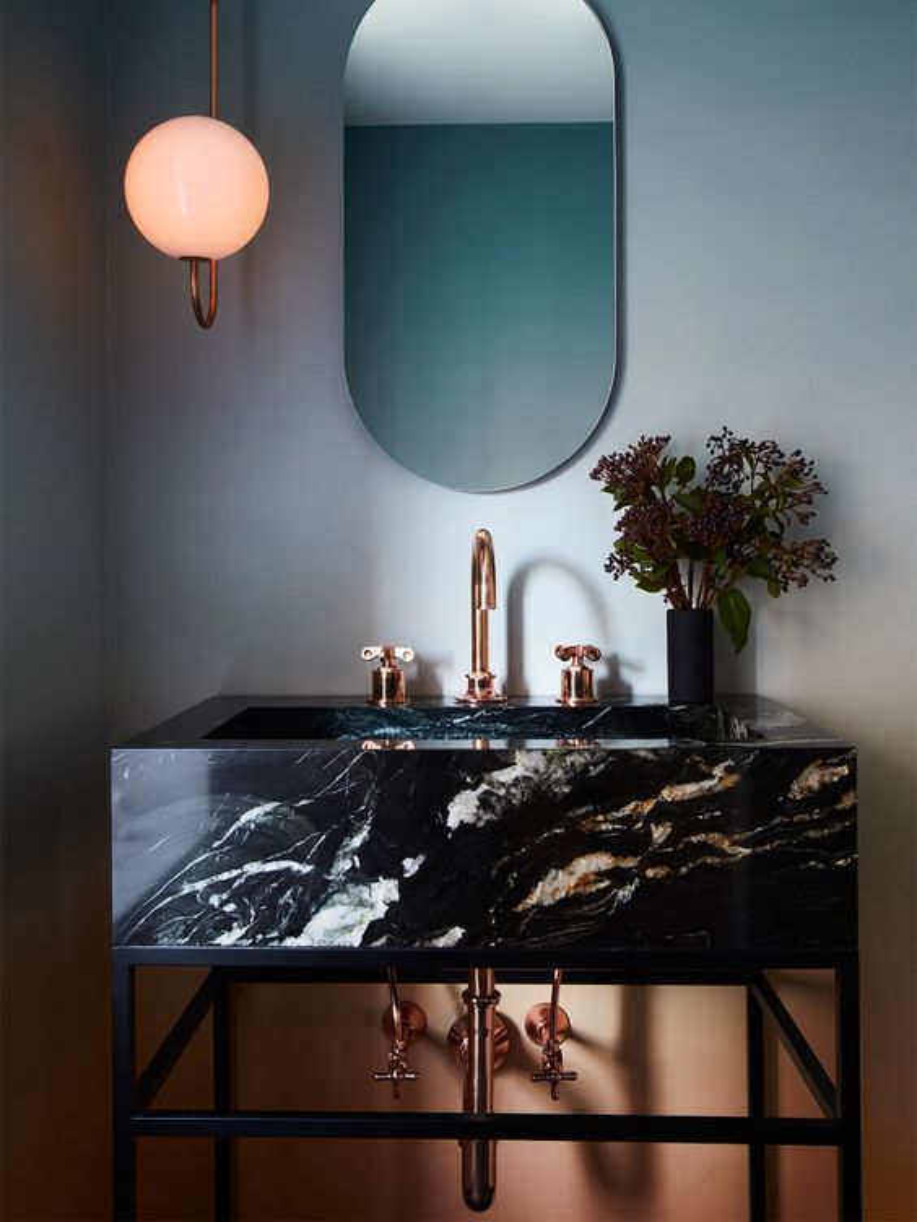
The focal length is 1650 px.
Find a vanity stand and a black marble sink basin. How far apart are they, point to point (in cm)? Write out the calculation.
Vanity stand: at (498, 1123), depth ~ 169.5 cm
Black marble sink basin: at (483, 827), depth ~ 168.3 cm
Gap in the image plane ~ 30.6 cm
Depth gap = 169.5 - 168.3 = 1.2 cm
Straight-line distance = sqrt(gap in the image plane**2 + depth gap**2) = sqrt(30.6**2 + 1.2**2) = 30.6 cm
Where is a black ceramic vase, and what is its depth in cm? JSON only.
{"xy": [690, 657], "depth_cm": 198.7}
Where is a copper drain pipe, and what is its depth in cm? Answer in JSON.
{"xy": [480, 1087], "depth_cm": 191.9}
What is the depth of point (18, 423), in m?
1.87
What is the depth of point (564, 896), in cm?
168.3
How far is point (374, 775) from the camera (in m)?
1.69
